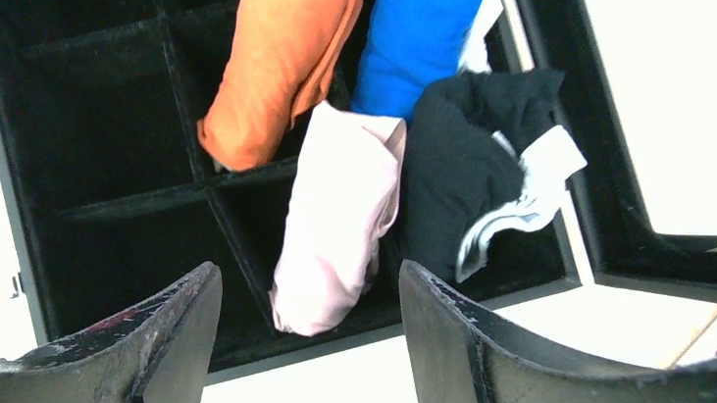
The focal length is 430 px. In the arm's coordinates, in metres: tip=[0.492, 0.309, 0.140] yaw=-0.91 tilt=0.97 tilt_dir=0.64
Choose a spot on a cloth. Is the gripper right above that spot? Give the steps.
Cloth: at (346, 186)
Spot straight below the gripper: (309, 266)
Offset right in the image ~ 0.016 m
Offset up in the image ~ 0.033 m
Image right, in the arm's axes = (cos(yaw), sin(yaw)) = (cos(-0.91), sin(-0.91)) = (0.614, -0.790)
Image up, in the arm's axes = (-sin(yaw), cos(yaw)) = (0.790, 0.614)
Move = offset right * image right + offset up * image up = 0.016 * (0.614, -0.790) + 0.033 * (0.790, 0.614) = (0.036, 0.008) m
New position = tip + move = (0.492, 0.309) + (0.036, 0.008) = (0.528, 0.317) m
Length of the move = sqrt(0.036**2 + 0.008**2) = 0.037 m
Lined up (within 0.02 m)? 0.037 >= 0.02, so no
